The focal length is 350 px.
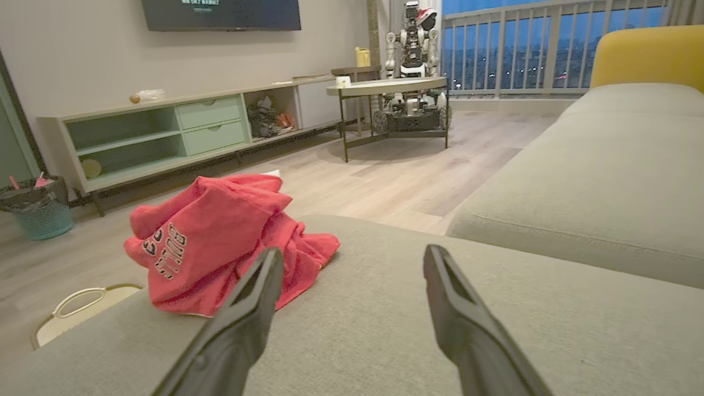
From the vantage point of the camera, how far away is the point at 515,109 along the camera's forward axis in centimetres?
311.8

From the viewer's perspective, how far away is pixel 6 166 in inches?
81.50

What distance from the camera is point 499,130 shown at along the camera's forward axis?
8.327 feet

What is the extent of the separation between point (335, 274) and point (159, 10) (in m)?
2.158

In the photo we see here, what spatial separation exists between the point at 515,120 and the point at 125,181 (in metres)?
2.710

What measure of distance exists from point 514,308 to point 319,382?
18.3 centimetres

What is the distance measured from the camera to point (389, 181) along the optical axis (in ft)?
5.759

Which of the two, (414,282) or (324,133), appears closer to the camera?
(414,282)

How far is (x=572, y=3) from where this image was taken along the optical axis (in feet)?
8.963

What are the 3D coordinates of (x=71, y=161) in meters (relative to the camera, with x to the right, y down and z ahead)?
(-1.319, -0.170, 1.620)

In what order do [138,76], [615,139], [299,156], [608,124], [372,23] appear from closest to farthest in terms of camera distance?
[615,139], [608,124], [138,76], [299,156], [372,23]

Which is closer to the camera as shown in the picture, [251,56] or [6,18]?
[6,18]

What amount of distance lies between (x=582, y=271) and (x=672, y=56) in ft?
7.102

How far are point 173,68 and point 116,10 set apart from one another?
0.393 meters

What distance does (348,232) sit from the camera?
503mm

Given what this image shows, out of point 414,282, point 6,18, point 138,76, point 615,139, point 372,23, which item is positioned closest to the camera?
point 414,282

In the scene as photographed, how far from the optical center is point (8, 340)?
89.7 cm

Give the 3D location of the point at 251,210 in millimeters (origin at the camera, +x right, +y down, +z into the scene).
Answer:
(-97, 12, 342)

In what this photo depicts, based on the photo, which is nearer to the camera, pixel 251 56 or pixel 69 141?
pixel 69 141

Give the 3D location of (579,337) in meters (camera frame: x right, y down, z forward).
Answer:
(0.179, 0.110, 0.278)

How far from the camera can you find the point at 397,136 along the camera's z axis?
99.76 inches

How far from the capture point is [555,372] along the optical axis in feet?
0.816

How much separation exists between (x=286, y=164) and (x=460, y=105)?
2.048m
